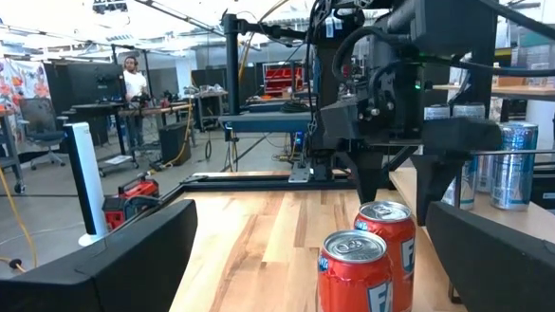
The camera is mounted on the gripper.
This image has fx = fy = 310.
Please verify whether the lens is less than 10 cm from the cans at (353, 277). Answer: No
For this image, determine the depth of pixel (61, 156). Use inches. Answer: 189.9
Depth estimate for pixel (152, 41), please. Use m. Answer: 5.120
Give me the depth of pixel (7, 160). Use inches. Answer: 141.9
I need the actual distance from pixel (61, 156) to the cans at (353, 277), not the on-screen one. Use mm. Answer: 5722
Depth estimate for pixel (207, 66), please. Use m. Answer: 5.227
